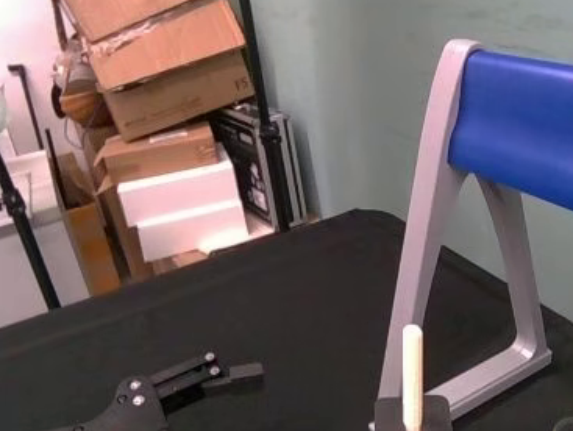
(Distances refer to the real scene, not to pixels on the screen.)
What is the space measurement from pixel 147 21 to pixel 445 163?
4.827ft

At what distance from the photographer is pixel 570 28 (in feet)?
2.464

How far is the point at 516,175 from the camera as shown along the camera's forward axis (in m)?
0.318

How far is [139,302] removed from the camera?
0.685m

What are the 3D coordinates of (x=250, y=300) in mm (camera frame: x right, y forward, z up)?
(-35, 651, -88)

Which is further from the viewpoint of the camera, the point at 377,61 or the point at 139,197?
the point at 139,197

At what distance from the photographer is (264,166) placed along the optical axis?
5.502 feet

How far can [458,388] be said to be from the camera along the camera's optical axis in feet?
1.502

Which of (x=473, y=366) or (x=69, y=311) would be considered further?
(x=69, y=311)

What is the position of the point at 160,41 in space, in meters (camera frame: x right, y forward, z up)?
(-0.329, 1.667, 0.461)

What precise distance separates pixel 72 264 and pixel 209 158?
1.959ft

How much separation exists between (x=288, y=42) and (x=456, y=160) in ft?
4.309

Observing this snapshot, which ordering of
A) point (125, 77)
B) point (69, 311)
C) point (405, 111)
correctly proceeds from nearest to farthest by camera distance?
point (69, 311)
point (405, 111)
point (125, 77)

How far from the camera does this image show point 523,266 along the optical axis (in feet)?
1.435

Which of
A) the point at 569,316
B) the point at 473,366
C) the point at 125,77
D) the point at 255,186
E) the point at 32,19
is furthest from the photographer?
the point at 32,19

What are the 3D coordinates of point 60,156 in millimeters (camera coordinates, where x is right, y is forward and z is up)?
(-864, 2507, 229)

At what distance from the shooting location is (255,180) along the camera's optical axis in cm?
176.9

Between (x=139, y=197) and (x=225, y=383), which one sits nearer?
(x=225, y=383)

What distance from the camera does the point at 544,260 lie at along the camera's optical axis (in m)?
0.951

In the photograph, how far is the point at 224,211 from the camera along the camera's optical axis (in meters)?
1.736

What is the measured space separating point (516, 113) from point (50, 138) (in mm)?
2202

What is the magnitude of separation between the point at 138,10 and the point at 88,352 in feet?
4.123

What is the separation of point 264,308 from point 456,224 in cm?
62.0
